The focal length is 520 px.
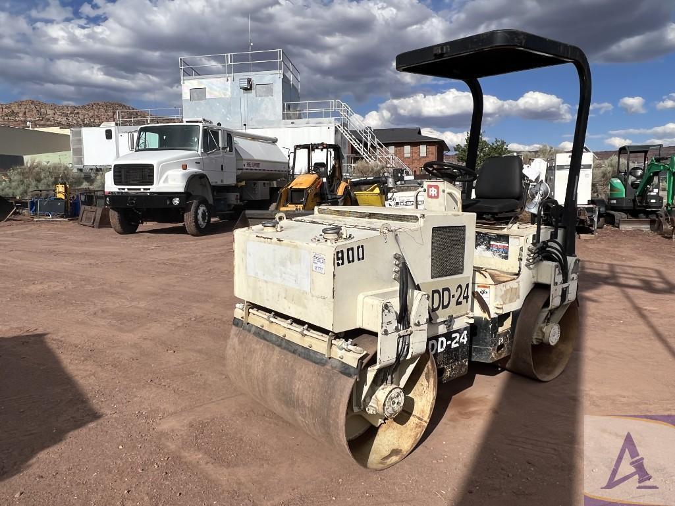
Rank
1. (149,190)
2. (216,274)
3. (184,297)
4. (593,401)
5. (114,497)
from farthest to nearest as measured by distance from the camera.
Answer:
(149,190) > (216,274) > (184,297) > (593,401) > (114,497)

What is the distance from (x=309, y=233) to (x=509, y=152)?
116 feet

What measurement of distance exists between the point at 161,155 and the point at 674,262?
12279 mm

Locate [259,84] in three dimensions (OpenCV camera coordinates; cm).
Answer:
(-474, -1020, 3147)

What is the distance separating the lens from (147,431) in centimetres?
365

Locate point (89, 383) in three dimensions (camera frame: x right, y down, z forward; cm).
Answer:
(-210, 111, 441)

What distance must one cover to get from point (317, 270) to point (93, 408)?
2.28 m

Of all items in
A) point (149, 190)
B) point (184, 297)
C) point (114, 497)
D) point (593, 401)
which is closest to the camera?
point (114, 497)

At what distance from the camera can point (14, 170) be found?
88.4 ft

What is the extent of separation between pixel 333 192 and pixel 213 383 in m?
10.7

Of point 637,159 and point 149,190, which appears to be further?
point 637,159

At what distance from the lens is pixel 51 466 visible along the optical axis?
3215 millimetres

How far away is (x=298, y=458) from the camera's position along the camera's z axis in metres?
3.34

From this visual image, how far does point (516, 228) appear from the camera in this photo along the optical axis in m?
4.56

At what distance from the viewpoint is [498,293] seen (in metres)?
3.97

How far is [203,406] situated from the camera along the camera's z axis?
4.04m

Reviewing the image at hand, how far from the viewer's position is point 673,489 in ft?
10.0

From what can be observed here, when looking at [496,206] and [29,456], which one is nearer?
[29,456]

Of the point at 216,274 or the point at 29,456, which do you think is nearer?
the point at 29,456

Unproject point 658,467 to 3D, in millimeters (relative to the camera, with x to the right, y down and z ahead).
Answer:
(2024, 1355, 3281)

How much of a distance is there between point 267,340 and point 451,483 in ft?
4.84

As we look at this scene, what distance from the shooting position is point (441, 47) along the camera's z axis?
3930mm

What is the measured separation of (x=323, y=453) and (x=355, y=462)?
40cm
